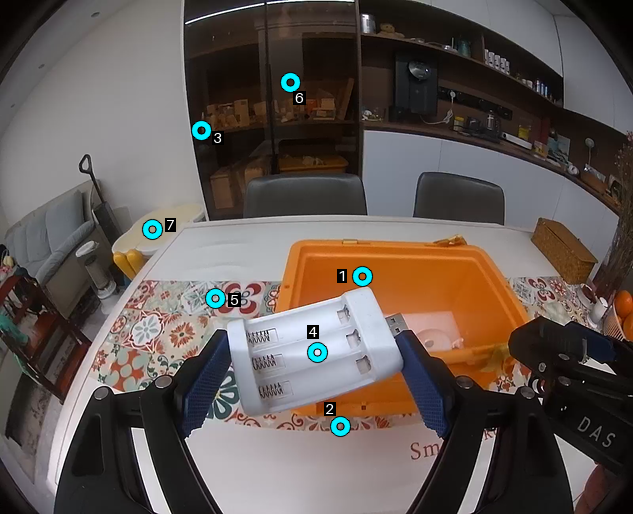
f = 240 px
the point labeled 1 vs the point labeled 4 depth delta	24.0 centimetres
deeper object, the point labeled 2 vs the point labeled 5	the point labeled 5
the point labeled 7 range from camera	128.5 centimetres
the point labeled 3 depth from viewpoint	104.9 centimetres
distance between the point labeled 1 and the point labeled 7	146.6 centimetres
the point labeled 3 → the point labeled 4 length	136.3 centimetres
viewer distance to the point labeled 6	111.2 centimetres
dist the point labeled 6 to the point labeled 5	132.6 centimetres
